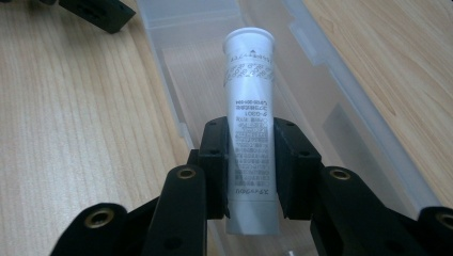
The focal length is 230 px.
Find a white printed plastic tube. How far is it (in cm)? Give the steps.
Location: (249, 42)
Opposite edges: (249, 28), (252, 234)
Apparent size = sqrt((252 - 249)**2 + (234 - 28)**2) = 206 px
Real size ~ 9.1 cm
Depth = focal length * real size / apparent size = 230 * 9.1 / 206 = 10.2 cm
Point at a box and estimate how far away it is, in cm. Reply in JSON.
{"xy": [187, 56], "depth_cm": 17.6}
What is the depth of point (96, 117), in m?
0.14
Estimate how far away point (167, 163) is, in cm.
13.9
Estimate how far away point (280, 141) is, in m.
0.09
